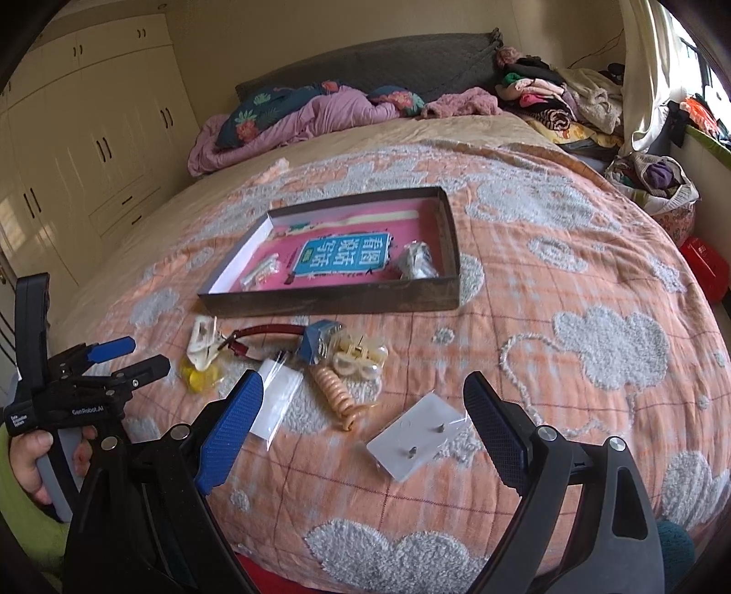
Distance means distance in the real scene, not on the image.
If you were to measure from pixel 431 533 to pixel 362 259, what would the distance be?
0.976 feet

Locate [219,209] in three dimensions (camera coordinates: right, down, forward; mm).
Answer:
(-407, -259, 695)

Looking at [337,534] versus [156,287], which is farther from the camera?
[156,287]

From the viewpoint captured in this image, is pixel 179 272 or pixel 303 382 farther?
pixel 179 272

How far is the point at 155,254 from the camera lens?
0.615 m

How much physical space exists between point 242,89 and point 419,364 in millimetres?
2674

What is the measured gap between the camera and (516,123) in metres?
0.897

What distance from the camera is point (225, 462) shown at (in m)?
0.072

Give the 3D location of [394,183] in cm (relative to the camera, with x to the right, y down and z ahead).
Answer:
(6.2, -23.5, 53.0)

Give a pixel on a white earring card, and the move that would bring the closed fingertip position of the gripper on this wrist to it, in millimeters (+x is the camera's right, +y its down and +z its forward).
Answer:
[418,437], offset (37, 57, 44)

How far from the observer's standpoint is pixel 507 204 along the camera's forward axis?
0.387 m

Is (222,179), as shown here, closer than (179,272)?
No

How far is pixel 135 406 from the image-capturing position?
25.5cm

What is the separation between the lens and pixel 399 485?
159 mm

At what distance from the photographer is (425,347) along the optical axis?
9.32 inches

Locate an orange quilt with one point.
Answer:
[548, 283]

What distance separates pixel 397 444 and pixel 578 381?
152 millimetres

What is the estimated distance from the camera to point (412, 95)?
4.090ft

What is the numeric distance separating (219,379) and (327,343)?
0.128 m
